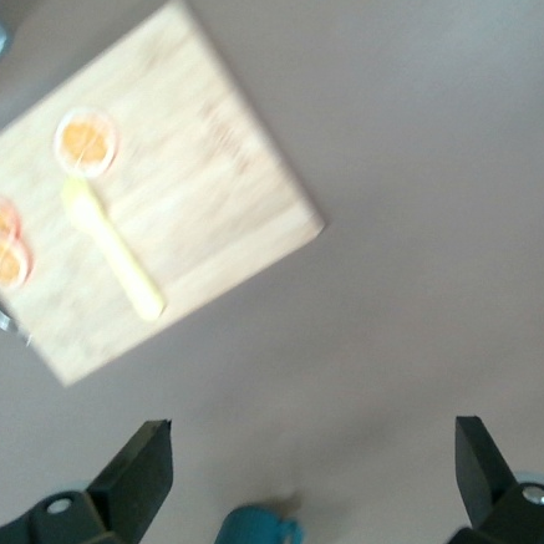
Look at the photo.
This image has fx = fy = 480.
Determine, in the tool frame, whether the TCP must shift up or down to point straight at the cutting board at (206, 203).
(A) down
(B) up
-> (B)
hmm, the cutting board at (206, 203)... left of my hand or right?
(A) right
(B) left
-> (B)
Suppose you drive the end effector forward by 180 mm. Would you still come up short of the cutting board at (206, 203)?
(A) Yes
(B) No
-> (A)
